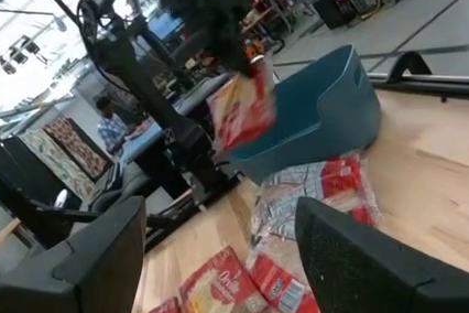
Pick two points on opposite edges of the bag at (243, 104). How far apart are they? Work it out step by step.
Actual size ~ 9.7 cm
Opposite edges: (231, 80), (258, 135)
Apparent size = sqrt((258 - 231)**2 + (135 - 80)**2) = 61 px
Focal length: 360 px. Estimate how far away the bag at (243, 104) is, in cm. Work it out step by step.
Distance = focal length * actual size / apparent size = 360 * 9.7 / 61 = 57.2 cm
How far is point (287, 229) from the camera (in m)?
0.456
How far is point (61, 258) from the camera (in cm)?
6.6
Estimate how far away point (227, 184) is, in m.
0.789
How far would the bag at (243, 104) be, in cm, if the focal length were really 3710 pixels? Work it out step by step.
Distance = focal length * actual size / apparent size = 3710 * 9.7 / 61 = 590.0 cm
